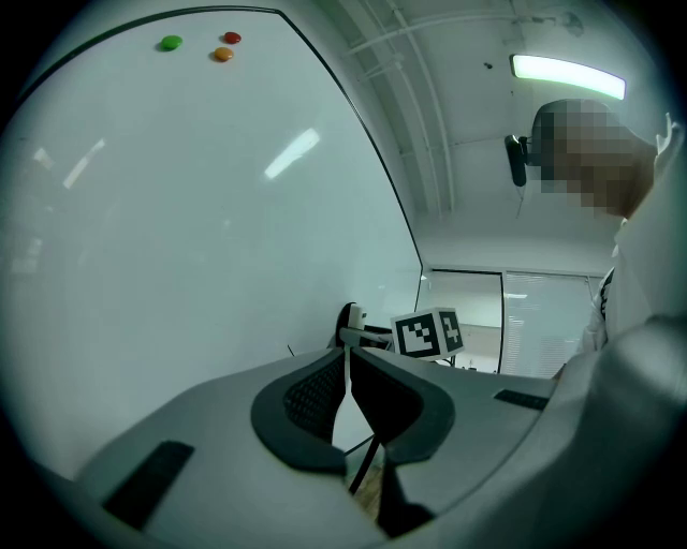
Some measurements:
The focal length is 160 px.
Input: Could you figure out which of the spot at (x=479, y=191) and the spot at (x=272, y=337) is farther away? Answer in a sentence.
Output: Given the spot at (x=479, y=191) and the spot at (x=272, y=337), the farther one from the lens is the spot at (x=479, y=191).
Input: How far is the spot at (x=430, y=167) from me, looking through this camera? Measure in m. Answer in a sentence.
Output: The spot at (x=430, y=167) is at a depth of 1.705 meters.
Input: Between the spot at (x=430, y=167) and the spot at (x=479, y=191), how far is it? Measure in m. Answer in a sentence.
Output: From the spot at (x=479, y=191) to the spot at (x=430, y=167) it is 0.998 meters.
Input: Hey, which is nearer the camera, the spot at (x=223, y=191) or the spot at (x=414, y=267)? Answer in a sentence.
Output: Comparing the spot at (x=223, y=191) and the spot at (x=414, y=267), the smaller distance from the camera belongs to the spot at (x=223, y=191).
Input: How far is the spot at (x=257, y=280) from where the picture was taken? Measure in m. Answer in a sentence.
Output: Relative to the camera, the spot at (x=257, y=280) sits at a depth of 0.185 meters.
Input: What's the camera's distance to the spot at (x=395, y=193)? Measure in m. Answer in a sentence.
Output: The estimated depth of the spot at (x=395, y=193) from the camera is 0.547 meters.
Input: How distant is the spot at (x=257, y=280) from the spot at (x=395, y=193)? Measure in m. Answer in a sentence.
Output: The actual distance between the spot at (x=395, y=193) and the spot at (x=257, y=280) is close to 0.555 meters.
